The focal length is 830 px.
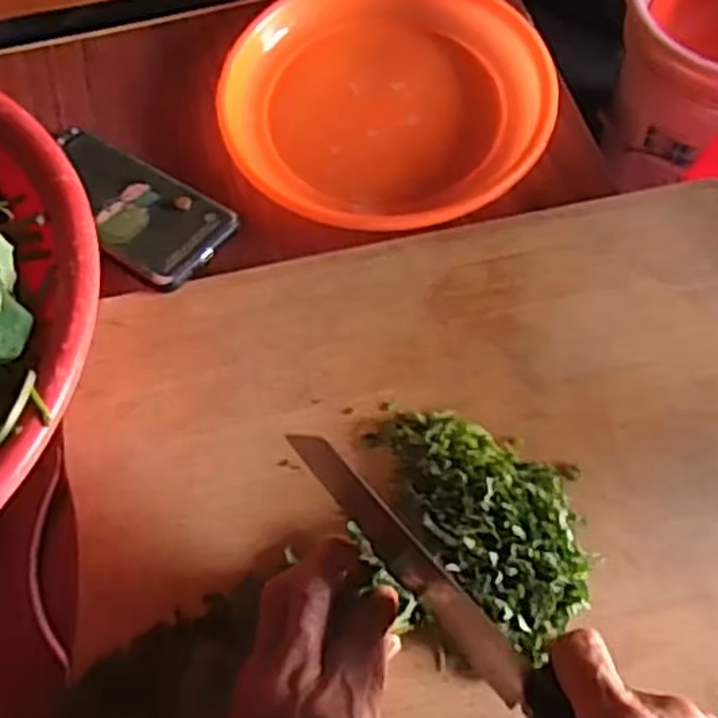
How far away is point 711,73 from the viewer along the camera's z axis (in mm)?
880

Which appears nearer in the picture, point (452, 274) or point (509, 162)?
point (452, 274)

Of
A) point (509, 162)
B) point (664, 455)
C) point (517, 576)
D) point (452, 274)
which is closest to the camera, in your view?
point (517, 576)

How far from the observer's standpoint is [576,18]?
52.41 inches

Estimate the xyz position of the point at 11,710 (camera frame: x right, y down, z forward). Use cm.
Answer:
(-17.3, 17.4, 42.3)

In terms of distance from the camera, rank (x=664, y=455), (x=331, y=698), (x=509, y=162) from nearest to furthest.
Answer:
(x=331, y=698), (x=664, y=455), (x=509, y=162)

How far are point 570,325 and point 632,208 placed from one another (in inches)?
3.91

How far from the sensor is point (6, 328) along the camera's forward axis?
1.295 feet

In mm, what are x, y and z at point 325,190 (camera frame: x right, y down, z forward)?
(-23, -116, 569)

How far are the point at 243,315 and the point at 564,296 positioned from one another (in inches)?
7.69

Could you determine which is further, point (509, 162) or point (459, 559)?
point (509, 162)

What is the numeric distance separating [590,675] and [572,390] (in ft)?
0.631

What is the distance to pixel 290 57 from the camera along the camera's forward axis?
0.592 m

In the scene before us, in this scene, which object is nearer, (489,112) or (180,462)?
(180,462)

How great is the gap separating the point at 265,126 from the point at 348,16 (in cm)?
10.6

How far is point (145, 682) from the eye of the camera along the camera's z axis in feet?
1.347

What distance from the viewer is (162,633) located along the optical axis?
423 mm

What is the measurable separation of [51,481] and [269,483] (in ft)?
0.403

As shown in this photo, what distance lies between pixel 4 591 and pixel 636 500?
1.117 feet

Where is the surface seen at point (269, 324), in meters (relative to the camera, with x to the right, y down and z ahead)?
(-0.055, -0.021, 0.506)

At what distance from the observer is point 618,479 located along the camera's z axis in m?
0.456

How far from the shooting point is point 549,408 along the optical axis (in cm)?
47.5

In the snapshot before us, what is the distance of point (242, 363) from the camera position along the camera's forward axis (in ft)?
1.624
